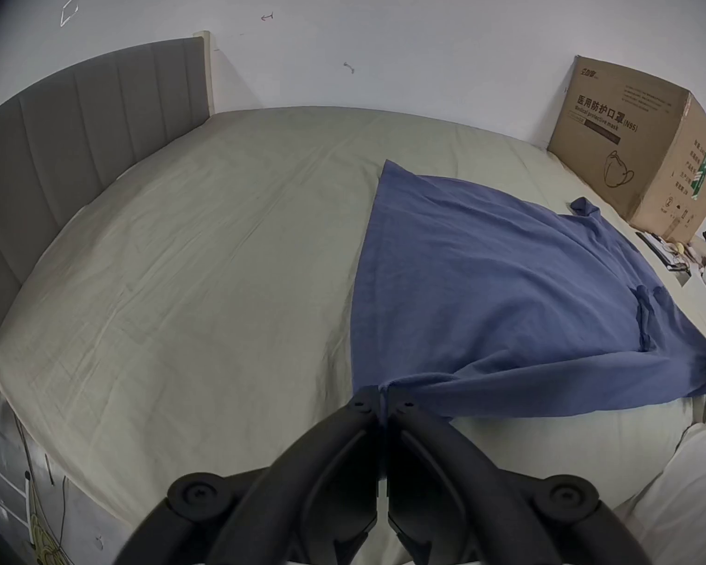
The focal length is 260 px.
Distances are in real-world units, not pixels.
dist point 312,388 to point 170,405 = 0.13 meters
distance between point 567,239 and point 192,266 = 0.54 meters
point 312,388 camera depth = 0.20 meters
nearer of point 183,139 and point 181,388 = point 181,388
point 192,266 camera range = 0.29 meters
